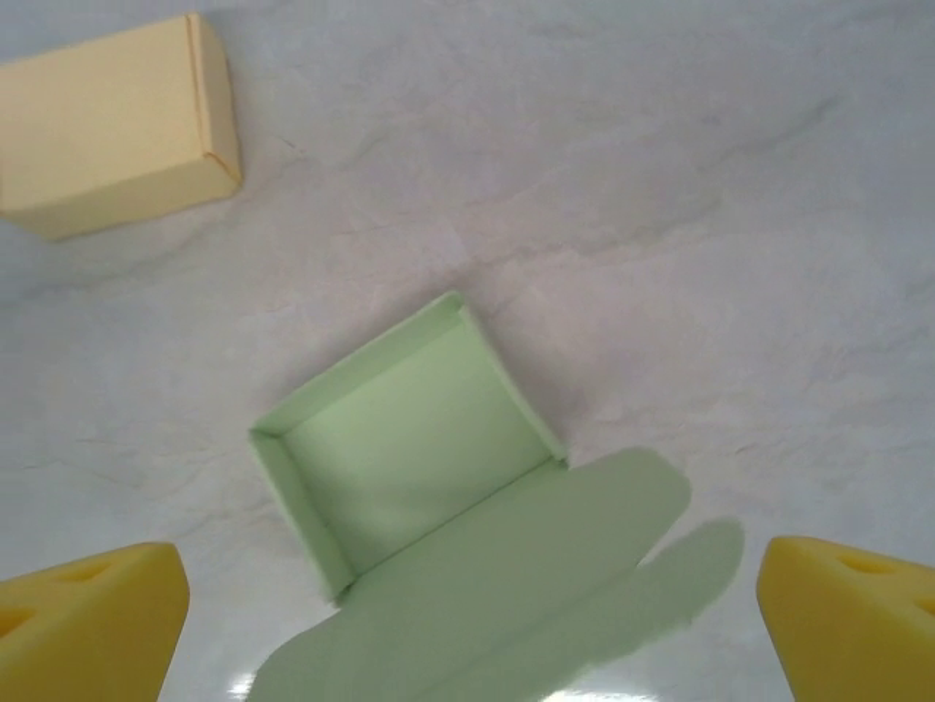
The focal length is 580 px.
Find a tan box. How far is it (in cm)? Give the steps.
Location: (119, 132)
Edge pixels: (88, 42), (135, 220)
Span in the image = √((135 - 88)² + (220 - 42)²) = 184 px
True span ≈ 11.5 cm
Distance = focal length · true span / span in the image = 580 · 11.5 / 184 = 36.2 cm
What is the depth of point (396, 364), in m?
0.359
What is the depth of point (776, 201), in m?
0.347
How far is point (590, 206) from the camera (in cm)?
35.9
